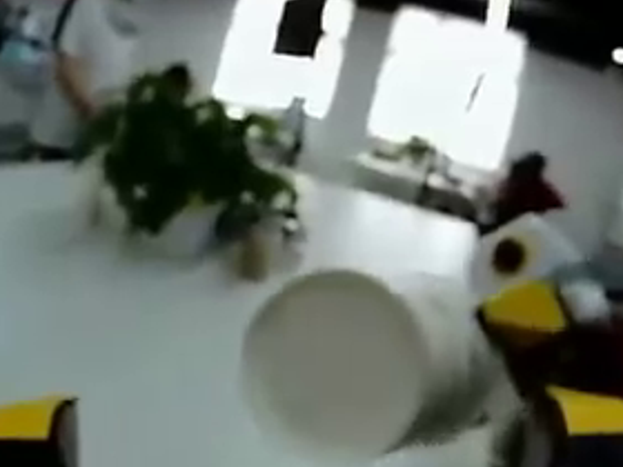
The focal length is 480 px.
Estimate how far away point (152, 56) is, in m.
5.916
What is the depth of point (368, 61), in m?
5.269
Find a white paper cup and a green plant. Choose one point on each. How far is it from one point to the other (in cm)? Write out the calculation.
White paper cup: at (363, 365), depth ≈ 10.9 cm
Green plant: at (170, 147), depth ≈ 69.4 cm
Difference across the image ≈ 23.3 cm
Depth difference = 69.4 − 10.9 = 58.5 cm
Straight-line distance = √(difference across the image² + depth difference²) = √(23.3² + 58.5²) = 63.0 cm
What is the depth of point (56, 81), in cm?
135.9
